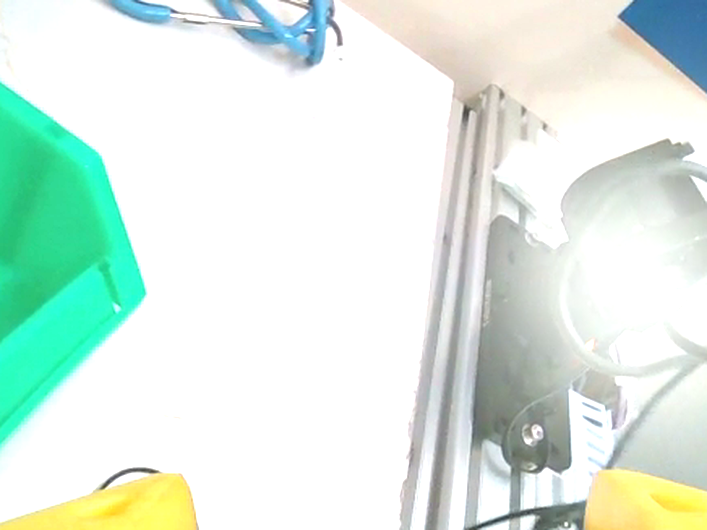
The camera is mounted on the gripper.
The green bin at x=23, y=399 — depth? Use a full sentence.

The green bin at x=23, y=399 has a depth from the camera of 21.2 cm.

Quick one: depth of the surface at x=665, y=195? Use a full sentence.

The camera sees the surface at x=665, y=195 at a depth of 33.2 cm.

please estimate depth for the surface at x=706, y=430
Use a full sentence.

The camera is separated from the surface at x=706, y=430 by 50.1 cm.

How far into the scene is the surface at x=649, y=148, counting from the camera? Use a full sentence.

The surface at x=649, y=148 appears at a camera distance of 35.2 cm.

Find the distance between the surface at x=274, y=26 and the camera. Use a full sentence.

As far as I can tell, the surface at x=274, y=26 is 44.0 cm from the camera.

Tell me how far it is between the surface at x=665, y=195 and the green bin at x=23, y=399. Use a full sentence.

Measured point to point, the surface at x=665, y=195 and the green bin at x=23, y=399 are 31.1 cm apart.

